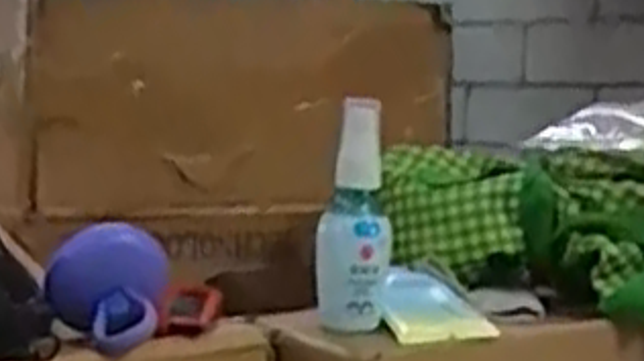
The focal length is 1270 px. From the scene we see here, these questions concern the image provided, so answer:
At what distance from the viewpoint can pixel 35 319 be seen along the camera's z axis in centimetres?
58.6

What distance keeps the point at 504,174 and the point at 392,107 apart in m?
0.182

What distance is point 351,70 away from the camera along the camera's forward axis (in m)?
0.906

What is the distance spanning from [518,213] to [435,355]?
158mm

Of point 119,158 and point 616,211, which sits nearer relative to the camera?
point 616,211

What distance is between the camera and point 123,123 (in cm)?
85.4

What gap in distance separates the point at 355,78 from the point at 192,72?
0.393ft

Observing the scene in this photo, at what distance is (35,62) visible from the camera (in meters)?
0.841

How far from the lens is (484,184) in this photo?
2.534 ft

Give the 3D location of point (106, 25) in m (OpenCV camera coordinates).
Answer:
(-0.139, -0.100, 0.832)

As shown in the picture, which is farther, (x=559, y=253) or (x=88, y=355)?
(x=559, y=253)

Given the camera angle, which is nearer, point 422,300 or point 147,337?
point 147,337

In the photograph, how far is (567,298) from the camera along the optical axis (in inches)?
31.76

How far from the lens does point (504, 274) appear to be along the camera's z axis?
0.783 m

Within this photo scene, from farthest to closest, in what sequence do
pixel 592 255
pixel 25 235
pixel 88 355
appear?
pixel 25 235 → pixel 592 255 → pixel 88 355

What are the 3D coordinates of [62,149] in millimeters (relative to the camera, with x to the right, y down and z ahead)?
(-169, -20, 832)

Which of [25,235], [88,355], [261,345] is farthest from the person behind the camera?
[25,235]

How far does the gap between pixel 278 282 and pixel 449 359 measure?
1.003 ft

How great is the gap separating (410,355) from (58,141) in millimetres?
304

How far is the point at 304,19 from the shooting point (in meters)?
0.875

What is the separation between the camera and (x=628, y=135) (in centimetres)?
75.3

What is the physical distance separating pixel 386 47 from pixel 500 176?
0.578 ft

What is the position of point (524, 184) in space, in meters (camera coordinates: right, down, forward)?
(0.124, 0.002, 0.773)
